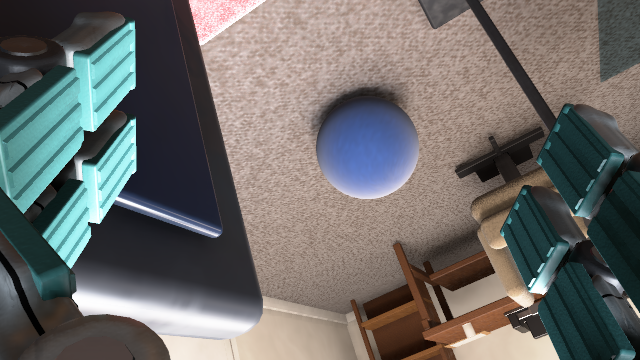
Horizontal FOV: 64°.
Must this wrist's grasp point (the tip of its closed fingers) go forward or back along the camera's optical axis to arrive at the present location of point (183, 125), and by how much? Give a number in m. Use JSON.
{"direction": "forward", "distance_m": 0.068}

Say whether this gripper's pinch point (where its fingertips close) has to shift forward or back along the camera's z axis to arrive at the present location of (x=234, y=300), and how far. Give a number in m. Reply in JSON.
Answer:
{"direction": "forward", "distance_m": 0.058}

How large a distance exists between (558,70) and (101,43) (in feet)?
9.434

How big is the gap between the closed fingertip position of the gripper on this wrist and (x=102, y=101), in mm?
64

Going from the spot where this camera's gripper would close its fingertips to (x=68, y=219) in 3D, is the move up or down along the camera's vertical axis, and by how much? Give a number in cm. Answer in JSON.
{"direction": "down", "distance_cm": 2.0}

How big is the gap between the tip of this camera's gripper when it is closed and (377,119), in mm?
1968

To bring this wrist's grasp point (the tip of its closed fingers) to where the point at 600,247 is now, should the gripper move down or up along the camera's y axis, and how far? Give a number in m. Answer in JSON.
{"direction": "down", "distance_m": 0.027}

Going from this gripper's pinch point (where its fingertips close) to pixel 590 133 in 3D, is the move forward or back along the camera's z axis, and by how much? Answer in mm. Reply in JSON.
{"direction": "back", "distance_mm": 20}

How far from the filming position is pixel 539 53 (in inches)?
96.74

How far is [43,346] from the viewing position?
0.051 m

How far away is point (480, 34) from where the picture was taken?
86.89 inches

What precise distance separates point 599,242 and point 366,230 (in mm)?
3620

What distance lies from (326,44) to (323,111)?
418 millimetres

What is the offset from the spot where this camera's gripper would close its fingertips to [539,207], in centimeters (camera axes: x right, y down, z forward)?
(5.8, 1.9, -0.1)

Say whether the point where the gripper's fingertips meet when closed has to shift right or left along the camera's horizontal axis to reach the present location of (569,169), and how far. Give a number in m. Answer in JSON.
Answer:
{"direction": "right", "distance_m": 0.060}

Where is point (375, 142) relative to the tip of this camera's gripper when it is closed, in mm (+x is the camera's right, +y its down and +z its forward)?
(218, -139, 1915)

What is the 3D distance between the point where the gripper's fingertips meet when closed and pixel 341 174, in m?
1.994

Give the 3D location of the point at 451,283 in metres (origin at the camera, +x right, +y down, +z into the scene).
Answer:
(1.107, 0.872, 4.316)

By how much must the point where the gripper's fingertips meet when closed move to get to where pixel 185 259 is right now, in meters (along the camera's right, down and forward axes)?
(-0.055, 0.041, 0.042)

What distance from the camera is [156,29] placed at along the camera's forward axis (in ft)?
0.779
